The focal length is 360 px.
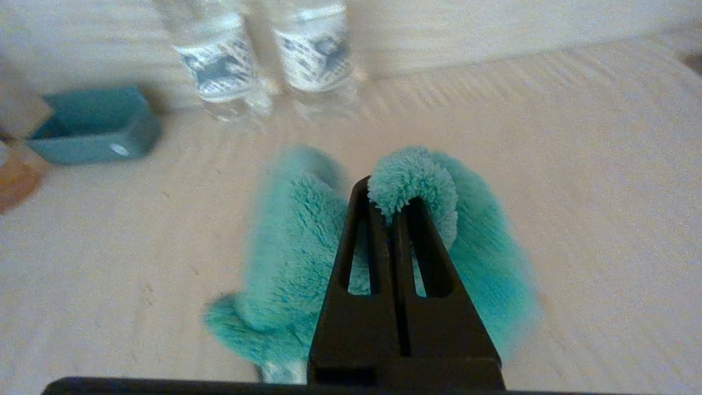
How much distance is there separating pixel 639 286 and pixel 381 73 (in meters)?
0.364

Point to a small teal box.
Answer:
(93, 127)

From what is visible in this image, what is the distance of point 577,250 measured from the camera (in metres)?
0.276

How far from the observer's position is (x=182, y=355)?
0.264 metres

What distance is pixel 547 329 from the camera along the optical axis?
0.790 ft

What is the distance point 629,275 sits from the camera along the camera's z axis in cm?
25.8

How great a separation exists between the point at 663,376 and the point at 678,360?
15 mm

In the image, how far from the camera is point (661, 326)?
0.232 metres

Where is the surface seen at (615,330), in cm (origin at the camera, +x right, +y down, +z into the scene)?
(17.5, 8.5, 23.5)

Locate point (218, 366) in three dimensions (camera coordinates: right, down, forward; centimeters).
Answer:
(-9.6, 11.8, 25.5)

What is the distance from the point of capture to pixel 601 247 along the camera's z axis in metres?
0.274

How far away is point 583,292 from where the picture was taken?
0.835 ft

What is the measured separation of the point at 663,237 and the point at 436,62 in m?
0.324

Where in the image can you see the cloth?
(307, 247)

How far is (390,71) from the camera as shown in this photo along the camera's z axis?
18.77 inches
